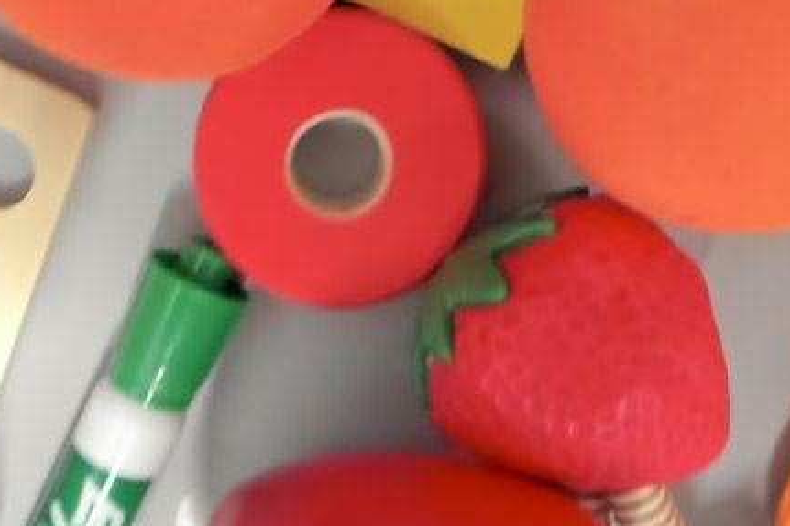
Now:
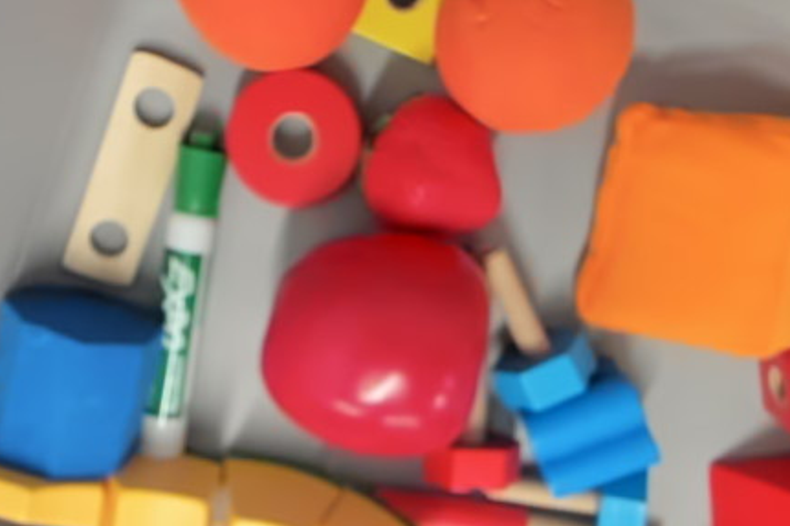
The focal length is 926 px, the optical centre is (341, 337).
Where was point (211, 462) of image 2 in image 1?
out of view
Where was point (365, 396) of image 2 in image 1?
out of view
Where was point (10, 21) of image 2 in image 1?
out of view
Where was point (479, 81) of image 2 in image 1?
[655, 121]
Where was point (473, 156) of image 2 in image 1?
[619, 286]
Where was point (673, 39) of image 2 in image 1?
out of view
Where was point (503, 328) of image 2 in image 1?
out of view
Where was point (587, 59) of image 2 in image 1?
out of view
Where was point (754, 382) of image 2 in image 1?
out of view
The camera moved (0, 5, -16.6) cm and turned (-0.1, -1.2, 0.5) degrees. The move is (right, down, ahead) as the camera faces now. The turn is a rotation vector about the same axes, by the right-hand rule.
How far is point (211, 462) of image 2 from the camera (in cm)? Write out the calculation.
Same point in image 1: out of view, so can't triangulate
Estimated depth ≈ 36.6 cm
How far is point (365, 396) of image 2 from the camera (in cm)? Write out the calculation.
Same point in image 1: out of view, so can't triangulate
Estimated depth ≈ 28.5 cm
